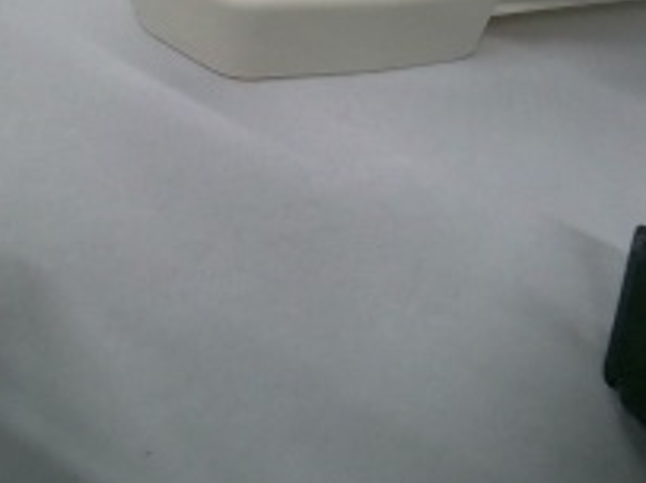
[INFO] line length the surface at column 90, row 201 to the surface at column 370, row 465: 0.058 m
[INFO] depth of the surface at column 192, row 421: 0.099 m
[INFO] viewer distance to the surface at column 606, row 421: 0.108 m
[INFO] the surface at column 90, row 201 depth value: 0.108 m
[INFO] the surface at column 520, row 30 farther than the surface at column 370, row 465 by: 0.033 m
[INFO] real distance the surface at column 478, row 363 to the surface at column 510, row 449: 0.012 m
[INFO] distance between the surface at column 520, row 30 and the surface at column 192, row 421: 0.092 m
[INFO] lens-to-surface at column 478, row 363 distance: 0.109 m
